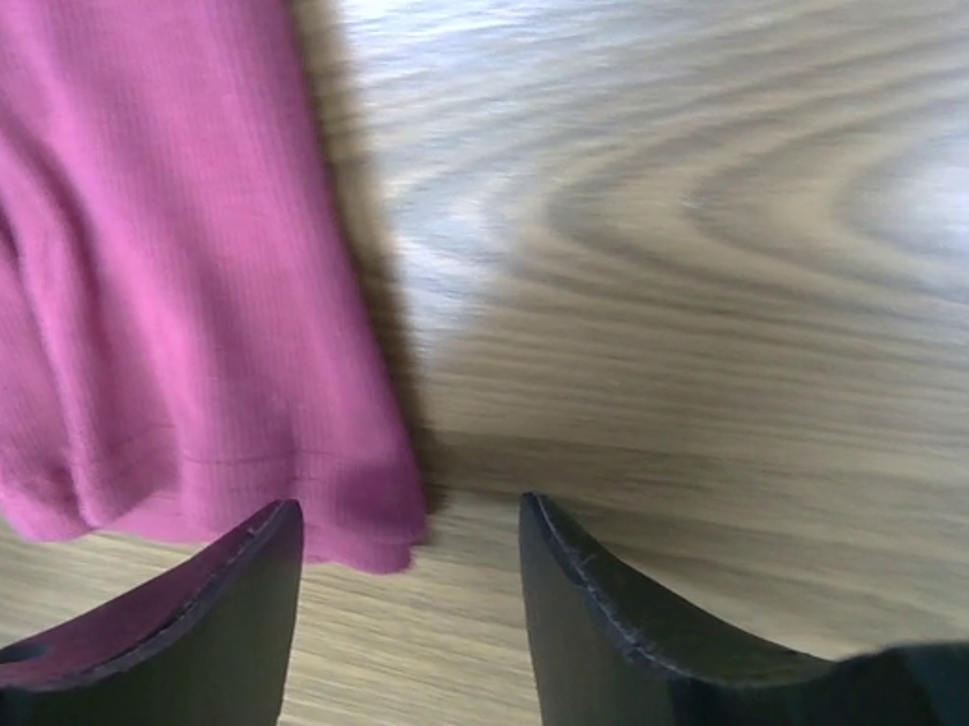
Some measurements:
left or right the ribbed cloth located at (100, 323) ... Left.
